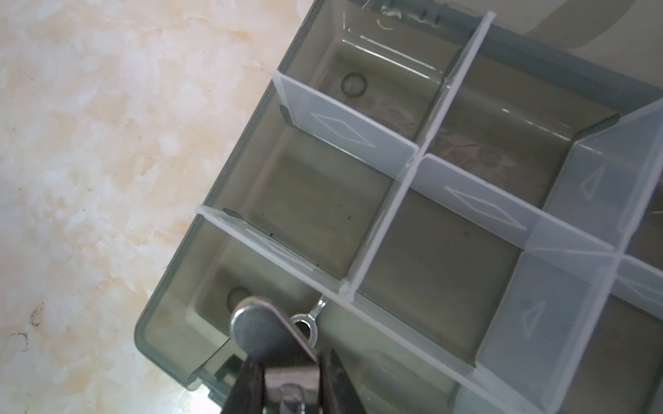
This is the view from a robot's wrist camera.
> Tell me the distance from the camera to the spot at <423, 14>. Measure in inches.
5.9 inches.
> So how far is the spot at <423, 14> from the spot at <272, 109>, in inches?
3.3 inches.
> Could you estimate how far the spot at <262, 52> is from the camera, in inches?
7.7 inches.
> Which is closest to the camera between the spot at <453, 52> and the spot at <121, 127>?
The spot at <453, 52>.
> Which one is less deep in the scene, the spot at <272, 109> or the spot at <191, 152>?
The spot at <272, 109>.
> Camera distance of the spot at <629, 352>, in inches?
6.6 inches.
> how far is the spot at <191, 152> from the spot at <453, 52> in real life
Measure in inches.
6.4 inches.
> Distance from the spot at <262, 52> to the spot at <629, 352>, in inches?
9.8 inches.
